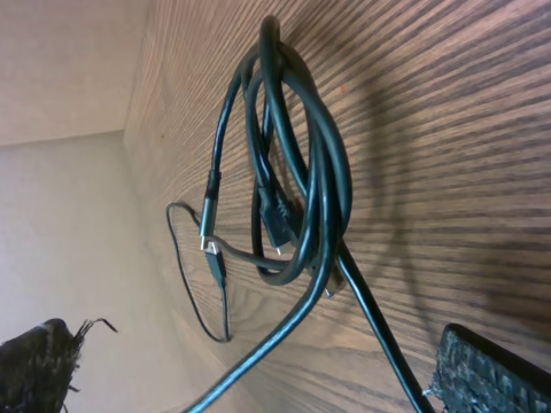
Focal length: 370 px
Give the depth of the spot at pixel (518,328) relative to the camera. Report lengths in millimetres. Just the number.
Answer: 100
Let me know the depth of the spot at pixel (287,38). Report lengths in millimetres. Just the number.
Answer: 157
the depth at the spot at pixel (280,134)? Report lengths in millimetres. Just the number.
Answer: 110
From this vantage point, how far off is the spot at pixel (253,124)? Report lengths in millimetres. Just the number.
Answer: 166
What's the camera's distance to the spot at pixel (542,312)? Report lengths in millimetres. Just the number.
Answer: 93
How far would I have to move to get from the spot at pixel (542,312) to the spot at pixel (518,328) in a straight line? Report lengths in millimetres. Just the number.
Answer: 9
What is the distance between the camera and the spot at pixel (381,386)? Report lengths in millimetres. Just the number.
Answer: 160
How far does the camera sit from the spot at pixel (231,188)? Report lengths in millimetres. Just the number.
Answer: 259
